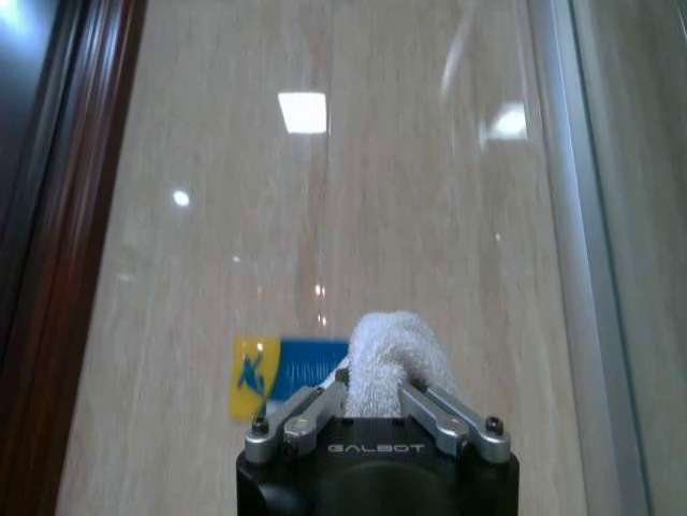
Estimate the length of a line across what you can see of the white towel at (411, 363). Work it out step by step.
True size ≈ 5.4 cm
Edges: (348, 365), (448, 363)
Size in the image = √((448 - 348)² + (365 - 363)²) = 100 px
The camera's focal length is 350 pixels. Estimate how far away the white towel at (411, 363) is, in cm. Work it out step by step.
Distance = focal length × true size / size in the image = 350 × 5.4 / 100 = 18.9 cm
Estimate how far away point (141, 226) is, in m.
0.399
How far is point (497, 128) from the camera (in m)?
0.417
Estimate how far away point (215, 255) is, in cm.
38.9
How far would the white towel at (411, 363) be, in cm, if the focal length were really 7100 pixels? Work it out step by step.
Distance = focal length × true size / size in the image = 7100 × 5.4 / 100 = 383.4 cm
